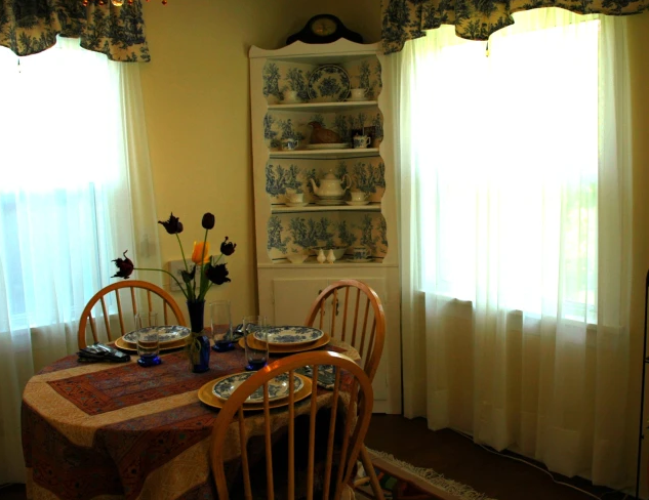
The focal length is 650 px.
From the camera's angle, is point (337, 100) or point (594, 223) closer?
point (594, 223)

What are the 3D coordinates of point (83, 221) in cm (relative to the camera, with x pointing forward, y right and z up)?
(315, -116, 14)

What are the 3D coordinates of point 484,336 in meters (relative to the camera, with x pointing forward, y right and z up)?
(3.23, 0.79, -0.43)

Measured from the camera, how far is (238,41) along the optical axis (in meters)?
3.66

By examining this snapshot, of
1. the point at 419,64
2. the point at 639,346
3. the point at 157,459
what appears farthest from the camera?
the point at 419,64

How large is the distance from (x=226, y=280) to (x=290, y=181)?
1.80m

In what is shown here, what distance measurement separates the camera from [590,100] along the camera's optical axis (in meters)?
2.71

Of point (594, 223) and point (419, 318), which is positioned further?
point (419, 318)

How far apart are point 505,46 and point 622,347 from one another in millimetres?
1421

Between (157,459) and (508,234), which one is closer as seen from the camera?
(157,459)

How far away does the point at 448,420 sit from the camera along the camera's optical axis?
11.6 ft

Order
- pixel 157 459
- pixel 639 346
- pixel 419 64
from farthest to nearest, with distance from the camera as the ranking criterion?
pixel 419 64 → pixel 639 346 → pixel 157 459

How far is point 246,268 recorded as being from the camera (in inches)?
150

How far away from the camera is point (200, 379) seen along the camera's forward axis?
7.04 feet

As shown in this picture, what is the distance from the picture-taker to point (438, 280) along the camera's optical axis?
342cm

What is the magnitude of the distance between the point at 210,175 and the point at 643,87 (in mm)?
2175

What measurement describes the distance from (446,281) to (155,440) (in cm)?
204

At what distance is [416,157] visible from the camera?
3.45m

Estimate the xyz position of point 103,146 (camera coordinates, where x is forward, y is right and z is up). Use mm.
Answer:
(3165, -1071, 504)

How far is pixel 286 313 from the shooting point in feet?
12.1

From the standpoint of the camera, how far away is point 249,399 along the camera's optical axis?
1873mm

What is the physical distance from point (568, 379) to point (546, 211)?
29.8 inches

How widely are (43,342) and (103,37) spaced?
1.46 m
